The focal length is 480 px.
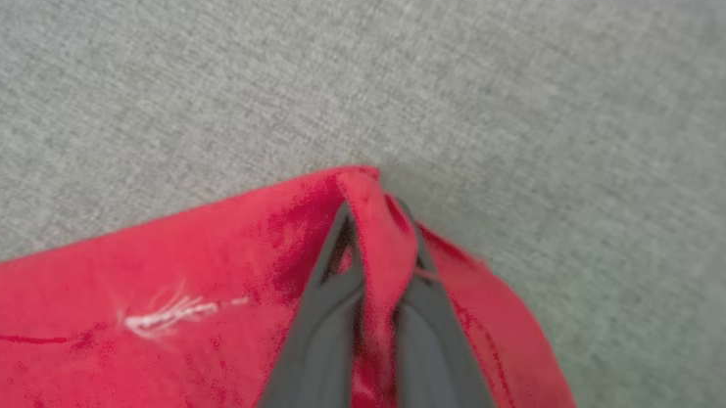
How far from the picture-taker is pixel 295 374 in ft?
0.207

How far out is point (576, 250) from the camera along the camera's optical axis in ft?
0.346

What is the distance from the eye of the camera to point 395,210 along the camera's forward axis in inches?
3.63

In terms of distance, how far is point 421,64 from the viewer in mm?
107

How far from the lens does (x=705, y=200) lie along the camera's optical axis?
0.105m

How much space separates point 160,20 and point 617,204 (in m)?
0.111

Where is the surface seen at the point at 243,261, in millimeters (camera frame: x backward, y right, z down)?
(-100, -25, 12)

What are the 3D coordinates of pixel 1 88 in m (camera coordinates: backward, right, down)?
(-0.108, -0.084, -0.027)

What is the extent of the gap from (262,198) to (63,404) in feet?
0.199

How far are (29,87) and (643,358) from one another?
0.151 m

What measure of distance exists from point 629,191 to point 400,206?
5.3cm

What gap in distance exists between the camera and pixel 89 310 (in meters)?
0.102

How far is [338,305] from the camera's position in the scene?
0.245ft

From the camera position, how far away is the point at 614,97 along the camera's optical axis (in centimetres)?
10.6

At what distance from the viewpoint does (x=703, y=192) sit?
105 millimetres

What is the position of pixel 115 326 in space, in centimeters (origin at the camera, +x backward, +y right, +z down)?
(-10.2, -5.2, 2.6)

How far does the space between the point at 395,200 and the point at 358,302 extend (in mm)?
26

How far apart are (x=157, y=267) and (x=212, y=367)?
0.94 inches
